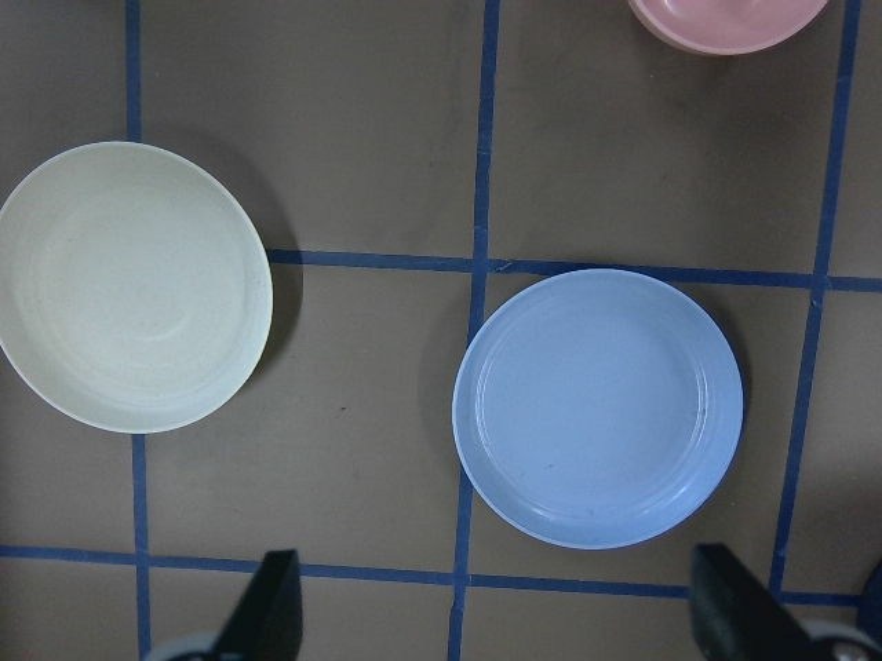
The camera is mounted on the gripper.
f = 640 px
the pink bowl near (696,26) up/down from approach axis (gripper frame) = up: 22.9 centimeters
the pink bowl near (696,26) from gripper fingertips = 39.2 centimeters
